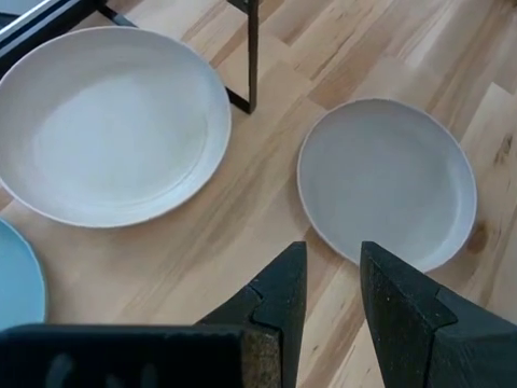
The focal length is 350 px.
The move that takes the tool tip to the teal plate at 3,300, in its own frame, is 24 cm left, 11 cm down and 13 cm forward.
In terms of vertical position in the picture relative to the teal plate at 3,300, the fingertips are further up.
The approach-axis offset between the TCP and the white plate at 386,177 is 26 cm.
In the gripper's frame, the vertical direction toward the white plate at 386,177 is down.
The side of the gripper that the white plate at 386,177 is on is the right.
